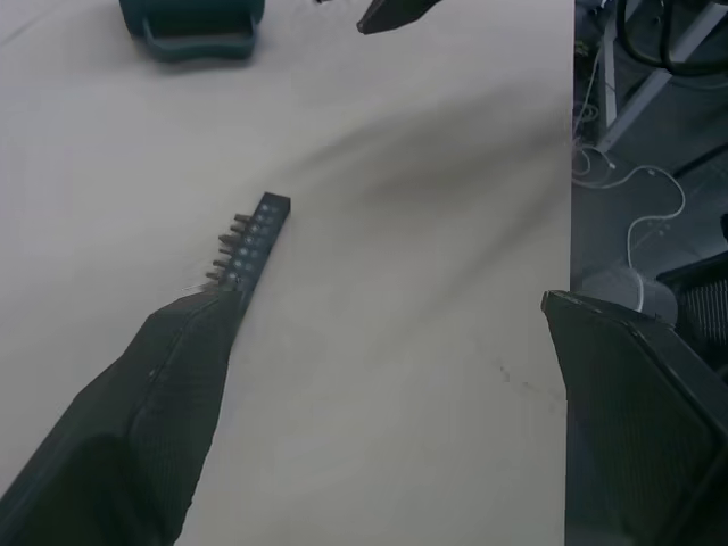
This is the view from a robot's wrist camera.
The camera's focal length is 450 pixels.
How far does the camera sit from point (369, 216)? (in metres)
0.251 metres.
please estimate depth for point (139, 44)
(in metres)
0.299 metres.
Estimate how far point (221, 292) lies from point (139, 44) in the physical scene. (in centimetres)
28.9 centimetres.
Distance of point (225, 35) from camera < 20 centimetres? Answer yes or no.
No.
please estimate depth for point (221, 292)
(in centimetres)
9.2 centimetres.
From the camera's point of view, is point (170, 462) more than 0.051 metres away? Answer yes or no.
Yes.
